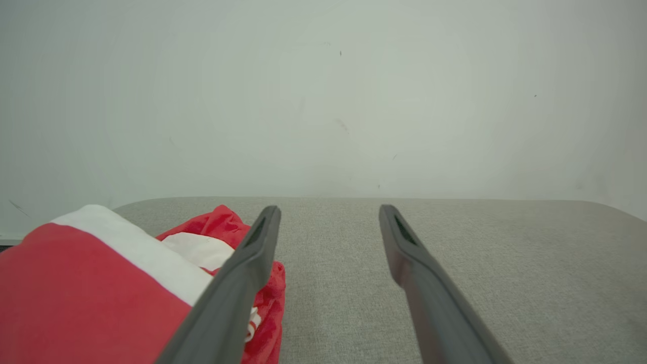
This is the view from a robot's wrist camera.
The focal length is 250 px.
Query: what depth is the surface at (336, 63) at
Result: 0.567 meters from the camera.
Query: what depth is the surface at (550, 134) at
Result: 0.719 meters from the camera.
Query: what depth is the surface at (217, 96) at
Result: 0.564 meters from the camera.
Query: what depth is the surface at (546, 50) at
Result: 0.611 meters from the camera.
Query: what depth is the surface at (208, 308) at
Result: 0.060 meters from the camera.
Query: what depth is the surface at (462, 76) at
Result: 0.615 meters from the camera.
